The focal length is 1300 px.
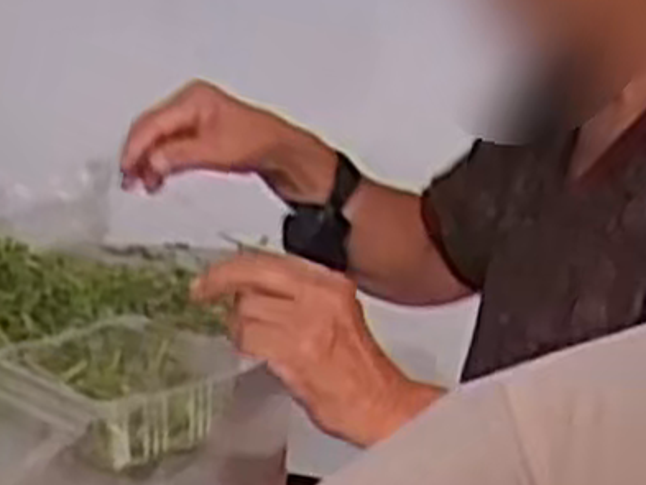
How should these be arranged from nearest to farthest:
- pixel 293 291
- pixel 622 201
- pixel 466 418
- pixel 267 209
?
pixel 466 418 < pixel 293 291 < pixel 622 201 < pixel 267 209

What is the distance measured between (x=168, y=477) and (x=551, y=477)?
18.29 inches

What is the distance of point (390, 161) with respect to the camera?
1118 mm

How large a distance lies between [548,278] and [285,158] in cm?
25.0

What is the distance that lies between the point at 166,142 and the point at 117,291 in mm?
120

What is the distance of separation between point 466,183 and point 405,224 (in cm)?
6.2

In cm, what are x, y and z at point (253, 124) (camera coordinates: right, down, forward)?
(-5.3, -9.0, 100.2)

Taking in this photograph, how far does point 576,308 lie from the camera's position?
33.41 inches

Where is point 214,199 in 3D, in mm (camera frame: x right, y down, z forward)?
(-89, -35, 1068)

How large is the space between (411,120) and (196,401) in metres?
0.42

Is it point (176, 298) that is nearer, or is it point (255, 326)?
point (255, 326)

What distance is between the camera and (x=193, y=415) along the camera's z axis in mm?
732

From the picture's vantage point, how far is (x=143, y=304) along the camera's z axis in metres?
0.97

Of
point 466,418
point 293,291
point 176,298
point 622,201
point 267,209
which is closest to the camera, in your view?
point 466,418

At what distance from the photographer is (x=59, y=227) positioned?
1107 millimetres

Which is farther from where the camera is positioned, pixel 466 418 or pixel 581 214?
pixel 581 214

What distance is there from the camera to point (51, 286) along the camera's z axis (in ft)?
2.99

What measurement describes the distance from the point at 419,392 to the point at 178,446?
0.14m

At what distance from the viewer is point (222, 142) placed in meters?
0.98

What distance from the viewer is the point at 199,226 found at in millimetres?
1127

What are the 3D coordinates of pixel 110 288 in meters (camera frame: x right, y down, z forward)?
(-0.158, 0.034, 0.965)

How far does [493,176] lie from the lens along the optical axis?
1022mm

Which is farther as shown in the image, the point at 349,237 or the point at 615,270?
the point at 349,237
